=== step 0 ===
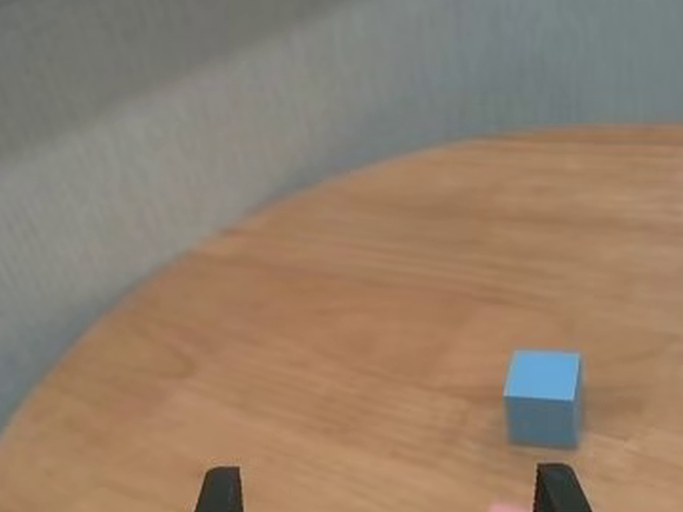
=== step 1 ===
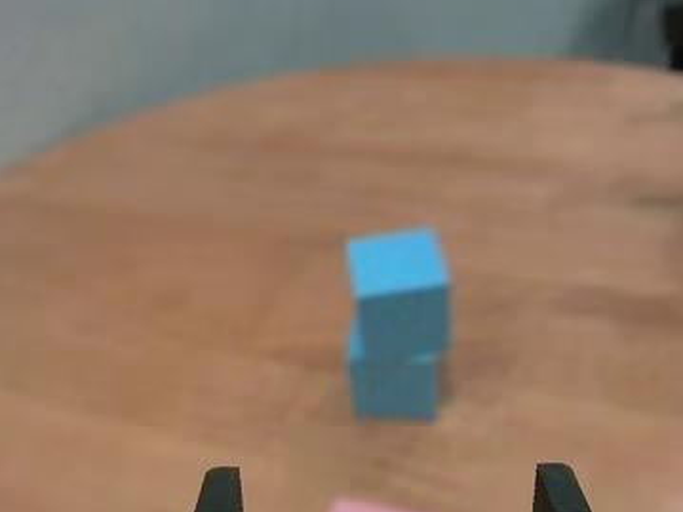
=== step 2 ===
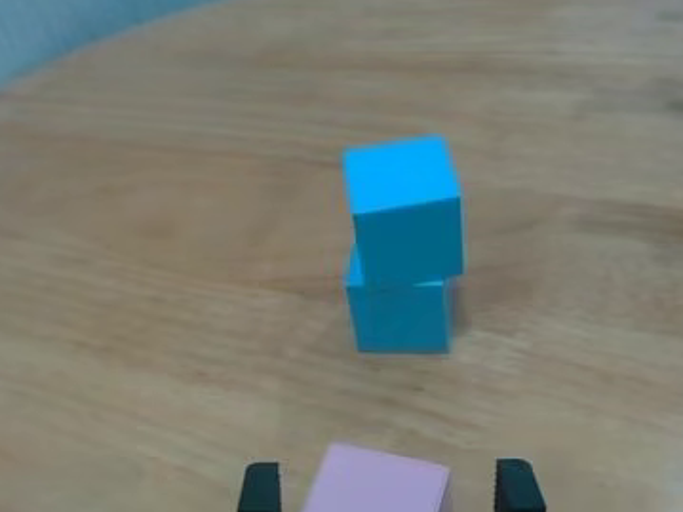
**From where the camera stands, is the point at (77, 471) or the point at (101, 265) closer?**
point at (77, 471)

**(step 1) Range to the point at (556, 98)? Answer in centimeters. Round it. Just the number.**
45

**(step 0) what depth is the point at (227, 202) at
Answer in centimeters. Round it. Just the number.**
58

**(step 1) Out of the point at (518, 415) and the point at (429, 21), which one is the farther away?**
point at (429, 21)

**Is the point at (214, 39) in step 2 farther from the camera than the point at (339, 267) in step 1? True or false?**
true

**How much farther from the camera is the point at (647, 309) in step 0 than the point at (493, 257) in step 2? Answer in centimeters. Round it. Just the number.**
12

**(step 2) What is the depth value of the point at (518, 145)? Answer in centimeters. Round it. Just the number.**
31

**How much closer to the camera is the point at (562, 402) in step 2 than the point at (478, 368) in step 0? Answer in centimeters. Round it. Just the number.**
16

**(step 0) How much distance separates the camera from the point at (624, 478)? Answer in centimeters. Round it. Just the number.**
30

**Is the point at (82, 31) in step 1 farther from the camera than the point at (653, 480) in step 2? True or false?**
true

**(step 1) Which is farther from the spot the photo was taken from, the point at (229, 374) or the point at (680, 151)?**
point at (680, 151)

